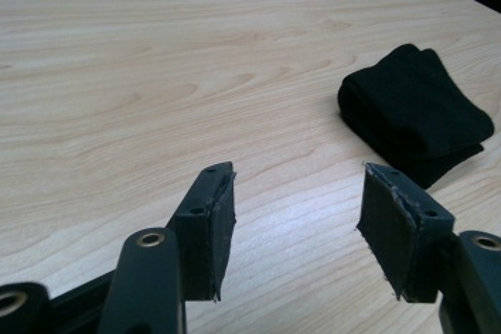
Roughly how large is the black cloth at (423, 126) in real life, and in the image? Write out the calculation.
Real size ≈ 8.9 cm
Edges: (373, 67), (455, 164)
Size in pixels = √((455 - 373)² + (164 - 67)²) = 127 px
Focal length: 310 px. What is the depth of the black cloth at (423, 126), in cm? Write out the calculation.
Depth = focal length · real size / size in pixels = 310 · 8.9 / 127 = 21.7 cm
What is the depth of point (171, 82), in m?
0.237
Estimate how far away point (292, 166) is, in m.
0.199
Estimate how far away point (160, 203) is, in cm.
16.7
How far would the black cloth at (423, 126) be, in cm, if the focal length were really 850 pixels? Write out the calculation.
Depth = focal length · real size / size in pixels = 850 · 8.9 / 127 = 59.6 cm
